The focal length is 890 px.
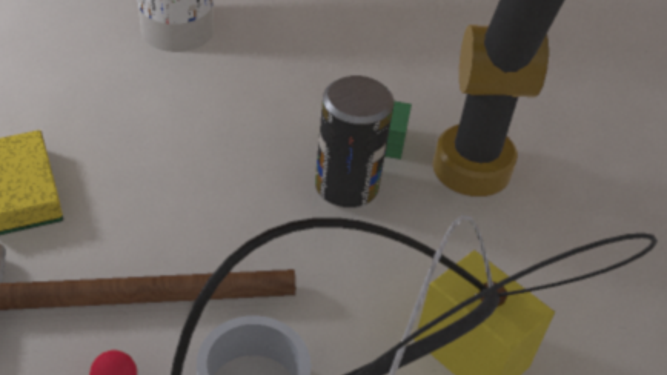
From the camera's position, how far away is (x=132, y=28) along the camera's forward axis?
1075mm

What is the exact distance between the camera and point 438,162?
0.922 m

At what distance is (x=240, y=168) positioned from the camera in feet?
3.039

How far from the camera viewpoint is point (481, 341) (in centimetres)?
71.8

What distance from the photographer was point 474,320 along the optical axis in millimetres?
644

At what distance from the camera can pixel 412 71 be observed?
105.6cm
